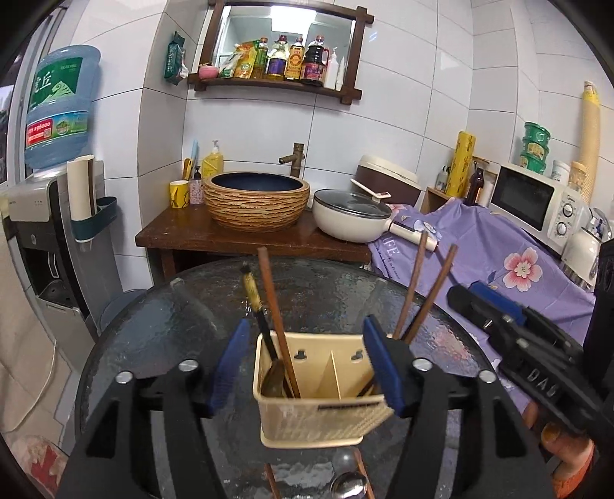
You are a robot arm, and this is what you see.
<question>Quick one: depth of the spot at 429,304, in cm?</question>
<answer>Around 19.6 cm.</answer>
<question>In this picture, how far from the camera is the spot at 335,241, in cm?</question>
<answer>I'd estimate 78.8 cm.</answer>
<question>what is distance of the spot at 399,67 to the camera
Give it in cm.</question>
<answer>I'd say 81.5 cm.</answer>
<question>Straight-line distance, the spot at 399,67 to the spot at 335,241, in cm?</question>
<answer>~96.6 cm</answer>
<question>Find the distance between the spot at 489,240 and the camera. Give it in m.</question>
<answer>That's 0.719 m.</answer>
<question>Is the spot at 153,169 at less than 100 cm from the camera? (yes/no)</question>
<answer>yes</answer>
